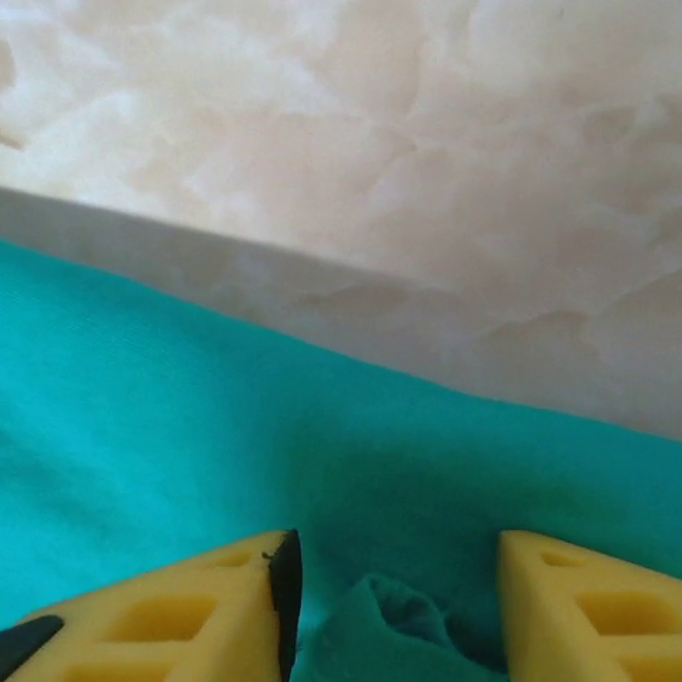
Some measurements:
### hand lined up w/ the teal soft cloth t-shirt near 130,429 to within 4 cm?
No

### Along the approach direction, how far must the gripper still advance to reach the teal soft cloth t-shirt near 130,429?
33 mm

